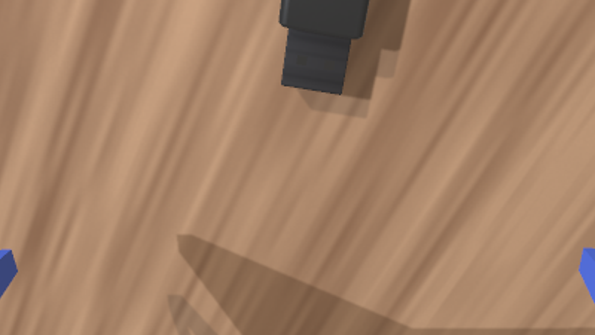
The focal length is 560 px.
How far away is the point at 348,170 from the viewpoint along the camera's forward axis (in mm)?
124

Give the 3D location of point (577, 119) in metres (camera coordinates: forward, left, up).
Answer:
(0.115, -0.060, 0.010)

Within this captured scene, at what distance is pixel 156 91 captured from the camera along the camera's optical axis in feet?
0.392

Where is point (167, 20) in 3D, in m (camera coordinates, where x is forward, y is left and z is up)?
(0.112, 0.026, 0.029)

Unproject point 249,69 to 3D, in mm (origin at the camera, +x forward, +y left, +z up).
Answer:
(116, 10, 20)

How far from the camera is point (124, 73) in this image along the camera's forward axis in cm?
11.8

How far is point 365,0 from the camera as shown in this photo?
98 mm

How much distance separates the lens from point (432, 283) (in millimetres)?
137

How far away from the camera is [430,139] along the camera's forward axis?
12.0cm

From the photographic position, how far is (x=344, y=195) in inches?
5.01

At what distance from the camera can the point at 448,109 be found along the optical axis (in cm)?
11.6

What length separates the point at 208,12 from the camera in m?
0.111
